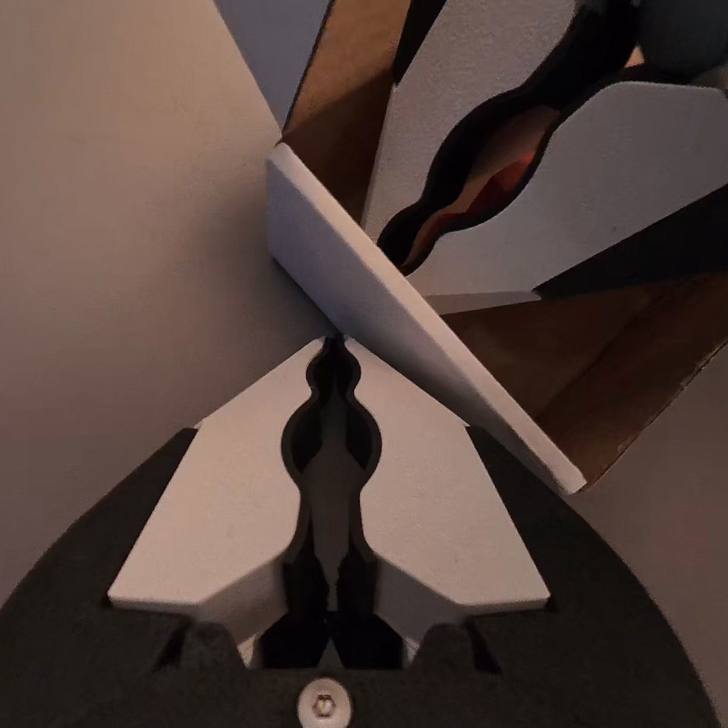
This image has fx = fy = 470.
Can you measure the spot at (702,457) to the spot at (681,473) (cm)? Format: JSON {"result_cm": 1.1}
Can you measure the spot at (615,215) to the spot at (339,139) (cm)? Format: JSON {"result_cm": 7.5}
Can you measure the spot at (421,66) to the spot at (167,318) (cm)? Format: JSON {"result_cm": 10.0}
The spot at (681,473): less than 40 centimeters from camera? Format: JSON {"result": true}
